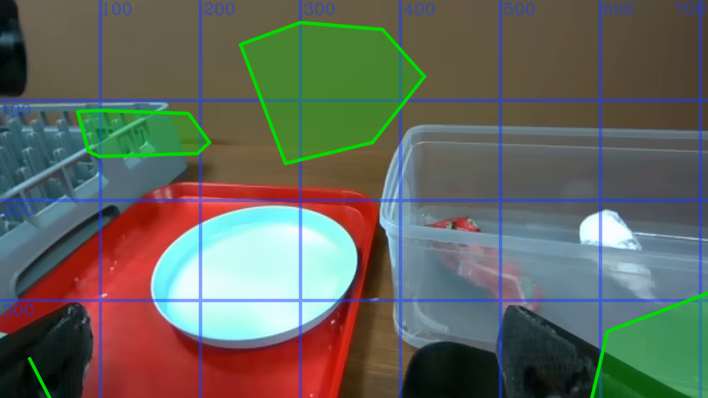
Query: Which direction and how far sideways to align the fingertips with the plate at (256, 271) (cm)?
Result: 3.8 cm to the left
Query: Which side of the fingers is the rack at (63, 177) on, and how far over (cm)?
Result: 24.4 cm to the left
